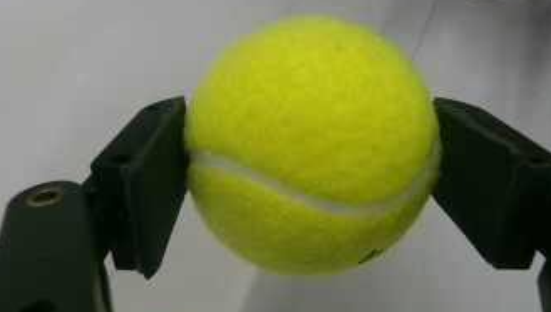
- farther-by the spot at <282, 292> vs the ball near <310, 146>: 101 mm.
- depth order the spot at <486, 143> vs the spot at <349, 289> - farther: The spot at <349, 289>.
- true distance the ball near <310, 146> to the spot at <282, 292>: 121 mm.
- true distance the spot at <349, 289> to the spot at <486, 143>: 115 mm.
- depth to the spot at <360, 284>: 174 mm.
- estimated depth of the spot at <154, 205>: 81 mm.
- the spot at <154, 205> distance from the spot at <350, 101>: 48 mm.
